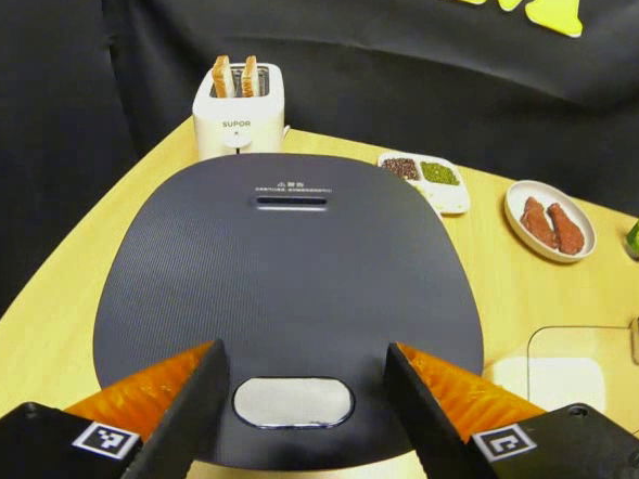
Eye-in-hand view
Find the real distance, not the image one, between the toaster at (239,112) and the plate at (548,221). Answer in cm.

approx. 51.6 centimetres

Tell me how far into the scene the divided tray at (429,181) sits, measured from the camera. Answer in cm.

approx. 52.5 centimetres

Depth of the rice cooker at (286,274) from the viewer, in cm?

approx. 18.7 centimetres

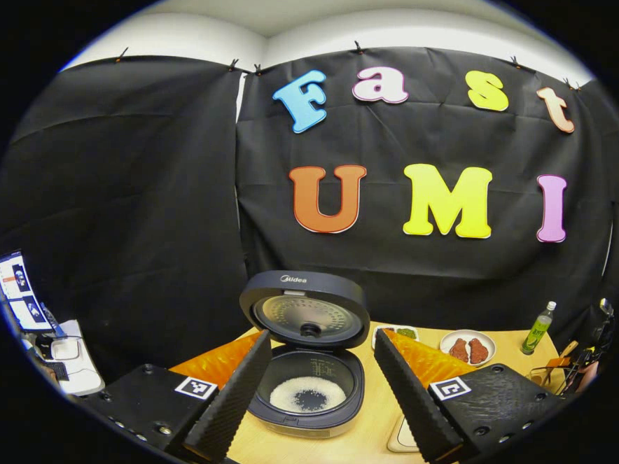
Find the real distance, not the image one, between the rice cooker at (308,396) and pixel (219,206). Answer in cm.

approx. 85.9 centimetres

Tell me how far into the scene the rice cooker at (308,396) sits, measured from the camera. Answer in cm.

approx. 35.7 centimetres

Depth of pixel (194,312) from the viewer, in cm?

approx. 82.7 centimetres

